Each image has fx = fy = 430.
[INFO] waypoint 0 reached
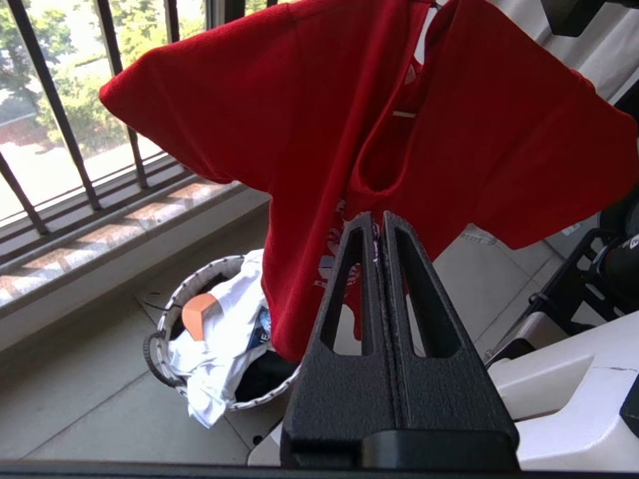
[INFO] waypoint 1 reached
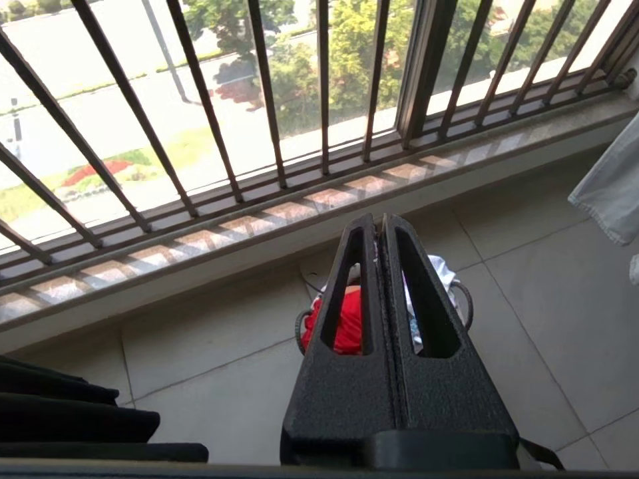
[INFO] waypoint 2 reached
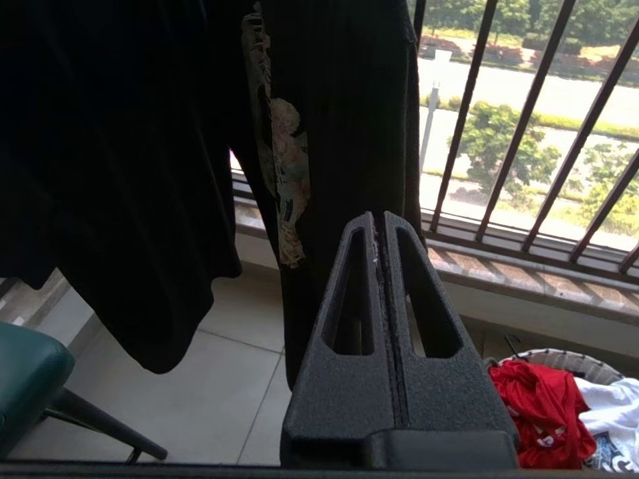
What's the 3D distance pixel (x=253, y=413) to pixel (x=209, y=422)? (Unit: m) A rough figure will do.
0.1 m.
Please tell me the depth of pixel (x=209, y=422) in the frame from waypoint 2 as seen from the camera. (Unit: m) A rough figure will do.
1.1 m.
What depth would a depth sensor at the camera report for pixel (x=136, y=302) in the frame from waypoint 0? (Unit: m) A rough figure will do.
1.4 m.
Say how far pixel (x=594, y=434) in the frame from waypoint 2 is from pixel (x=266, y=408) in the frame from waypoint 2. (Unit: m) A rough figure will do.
0.8 m.
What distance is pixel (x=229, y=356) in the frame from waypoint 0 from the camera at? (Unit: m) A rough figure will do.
1.0 m.
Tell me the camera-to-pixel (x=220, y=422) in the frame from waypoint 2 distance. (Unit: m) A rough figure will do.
1.1 m.
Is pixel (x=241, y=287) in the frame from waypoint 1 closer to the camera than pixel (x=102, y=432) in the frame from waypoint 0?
No.
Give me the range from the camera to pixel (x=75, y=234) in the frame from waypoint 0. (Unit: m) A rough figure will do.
1.2 m.
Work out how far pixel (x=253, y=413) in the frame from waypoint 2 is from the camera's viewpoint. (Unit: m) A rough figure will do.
1.1 m.
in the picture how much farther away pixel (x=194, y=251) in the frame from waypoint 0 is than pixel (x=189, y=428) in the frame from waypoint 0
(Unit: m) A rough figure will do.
0.3 m.
